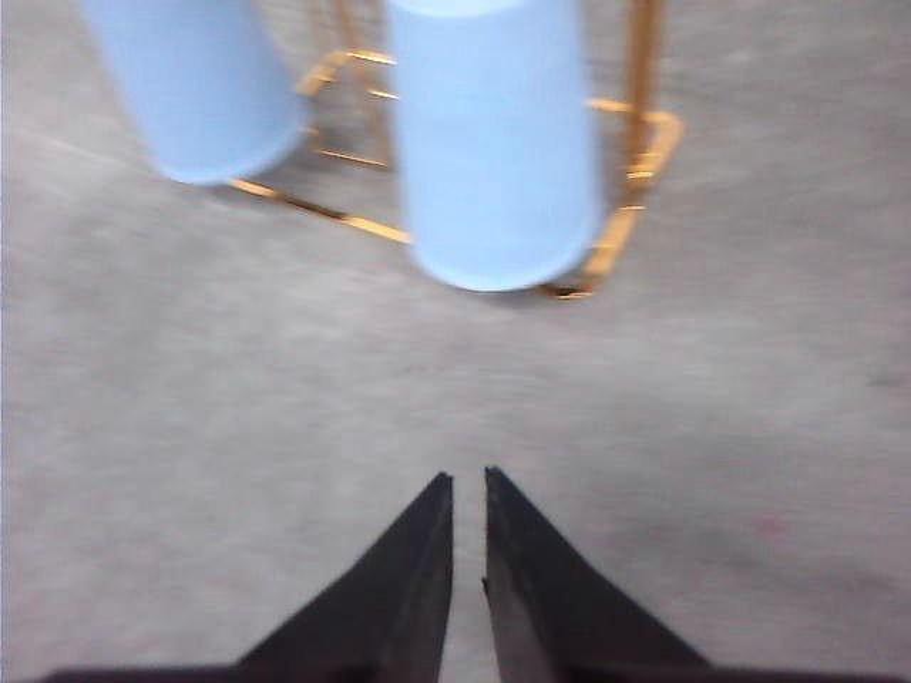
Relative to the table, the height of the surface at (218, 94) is 3.2 inches.
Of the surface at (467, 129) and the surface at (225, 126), the surface at (467, 129) is higher.
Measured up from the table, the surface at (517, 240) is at 2.6 inches.
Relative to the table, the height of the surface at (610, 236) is 0.0 inches.
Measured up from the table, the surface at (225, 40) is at 3.9 inches.
